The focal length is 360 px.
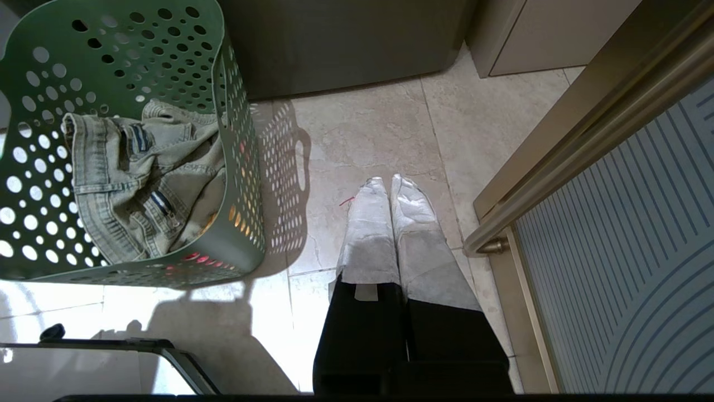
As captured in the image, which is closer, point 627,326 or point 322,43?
point 627,326

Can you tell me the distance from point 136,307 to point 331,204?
390 mm

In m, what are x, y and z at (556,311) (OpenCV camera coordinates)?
(0.271, 0.149, 0.487)

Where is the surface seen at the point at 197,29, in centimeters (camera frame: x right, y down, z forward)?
(-24.7, -26.6, 54.6)

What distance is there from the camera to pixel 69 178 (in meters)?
0.506

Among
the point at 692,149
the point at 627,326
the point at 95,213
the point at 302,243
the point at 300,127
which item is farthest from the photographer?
the point at 300,127

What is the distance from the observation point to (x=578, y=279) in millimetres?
431

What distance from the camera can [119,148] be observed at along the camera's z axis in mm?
538

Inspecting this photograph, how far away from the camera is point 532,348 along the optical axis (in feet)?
1.794

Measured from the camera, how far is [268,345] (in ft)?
1.986

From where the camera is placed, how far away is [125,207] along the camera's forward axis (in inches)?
20.83

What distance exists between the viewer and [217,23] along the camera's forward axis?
51.5cm

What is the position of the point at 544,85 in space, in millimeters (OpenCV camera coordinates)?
(415, -260, 793)

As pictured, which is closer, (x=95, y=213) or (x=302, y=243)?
(x=95, y=213)

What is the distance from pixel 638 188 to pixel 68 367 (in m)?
0.599

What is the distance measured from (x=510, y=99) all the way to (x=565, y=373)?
1.807ft

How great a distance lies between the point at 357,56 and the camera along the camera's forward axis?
2.271ft

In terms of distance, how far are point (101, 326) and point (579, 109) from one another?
78.4cm

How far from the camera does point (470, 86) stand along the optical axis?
0.792 metres

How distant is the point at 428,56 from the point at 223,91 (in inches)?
17.21

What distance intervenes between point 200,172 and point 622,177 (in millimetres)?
576

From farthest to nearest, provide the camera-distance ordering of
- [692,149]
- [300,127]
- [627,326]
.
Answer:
[300,127]
[627,326]
[692,149]

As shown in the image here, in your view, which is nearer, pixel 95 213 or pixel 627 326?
pixel 627 326
